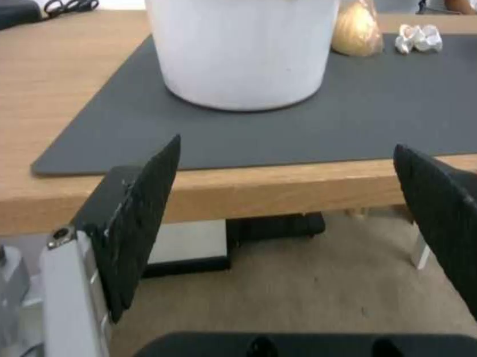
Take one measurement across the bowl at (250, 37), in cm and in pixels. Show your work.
Real size ≈ 17.7 cm
Endpoints: (152, 35), (331, 40)
Apparent size = √((331 − 152)² + (40 − 35)²) = 179 px
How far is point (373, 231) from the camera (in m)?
1.35
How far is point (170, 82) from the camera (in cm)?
27.9
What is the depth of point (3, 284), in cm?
7.0
